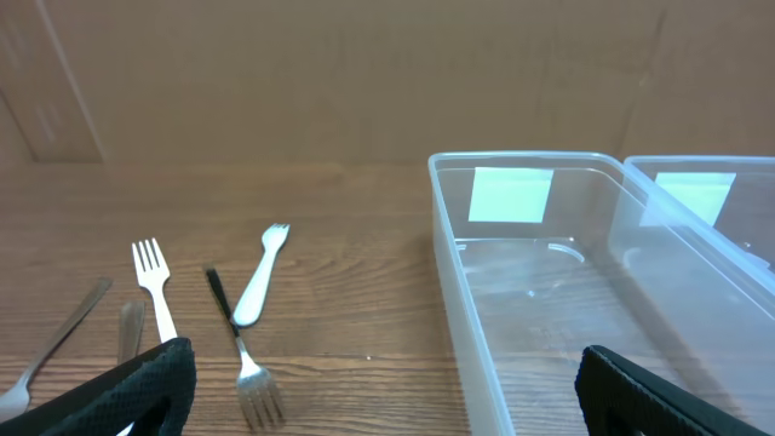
Q1. Estimate the white label at 511,193's real width, not how big it looks in the image.
A1. 8.2 cm

